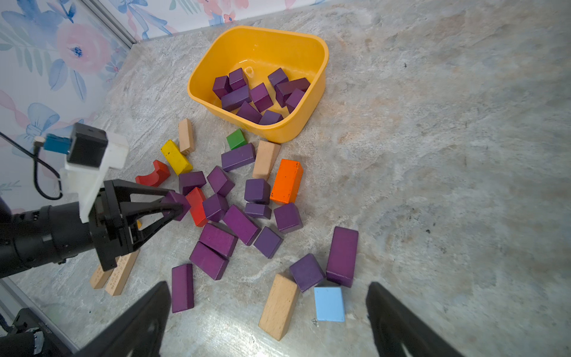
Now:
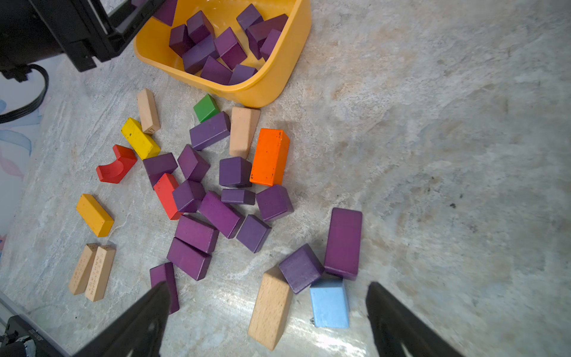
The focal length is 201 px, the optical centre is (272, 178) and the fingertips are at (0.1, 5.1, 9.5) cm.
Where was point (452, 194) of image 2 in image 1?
[427, 222]
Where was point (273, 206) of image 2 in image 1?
[288, 219]
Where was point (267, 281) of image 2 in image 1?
[279, 280]
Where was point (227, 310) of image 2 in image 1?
[239, 309]
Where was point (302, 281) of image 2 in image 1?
[308, 282]
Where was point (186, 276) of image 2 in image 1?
[204, 276]
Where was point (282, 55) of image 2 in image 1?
[303, 107]
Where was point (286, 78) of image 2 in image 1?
[303, 123]
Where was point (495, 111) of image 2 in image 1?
[457, 164]
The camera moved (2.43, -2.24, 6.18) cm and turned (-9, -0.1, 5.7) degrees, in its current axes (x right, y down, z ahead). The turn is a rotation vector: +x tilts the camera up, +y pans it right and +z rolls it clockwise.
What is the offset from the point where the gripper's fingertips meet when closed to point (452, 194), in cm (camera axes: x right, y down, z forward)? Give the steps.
Match in image 1: (427, 222)
Lens distortion: small
Without the rotation = (427, 222) rotated by (9, 0.1, -5.7) degrees = (427, 175)
Parallax in x = 427 - 452 = -25 px
Pixels from centre = 427 - 272 = 155 px
Depth = (focal length * move right - pixels from centre * move ahead) / parallax = (201 * 2.43 - 155 * 6.18) / (-25) = (488.43 - 957.9) / (-25) = -469.47 / (-25) = 18.8 cm
Right of the camera = (x - centre x) * depth / focal length = (452 - 272) * 18.8 / 201 = 16.8 cm
Down from the camera = (y - centre y) * depth / focal length = (194 - 178) * 18.8 / 201 = 1.5 cm
From the fingertips = (right, down, depth) - fingertips = (16.8, 1.5, 18.8) - (0.1, 5.1, 9.5) = (16.7, -3.6, 9.3) cm
Would the fingertips close on that exact spot? no
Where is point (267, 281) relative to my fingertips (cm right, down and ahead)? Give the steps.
Match in image 1: (279, 280)
Lens distortion: small
Without the rotation = (279, 280) rotated by (9, 0.1, -5.7) degrees = (287, 242)
Parallax in y = 242 - 281 = -39 px
Pixels from centre = 242 - 178 = 64 px
Depth = (focal length * move down - pixels from centre * move ahead) / parallax = (201 * (-2.24) - 64 * 6.18) / (-39) = (-450.24 - 395.52) / (-39) = -845.76 / (-39) = 21.7 cm
Right of the camera: about -0.5 cm
Down from the camera: about 10.4 cm
From the fingertips = (right, down, depth) - fingertips = (-0.5, 10.4, 21.7) - (0.1, 5.1, 9.5) = (-0.6, 5.3, 12.2) cm
Would the fingertips close on that exact spot? no
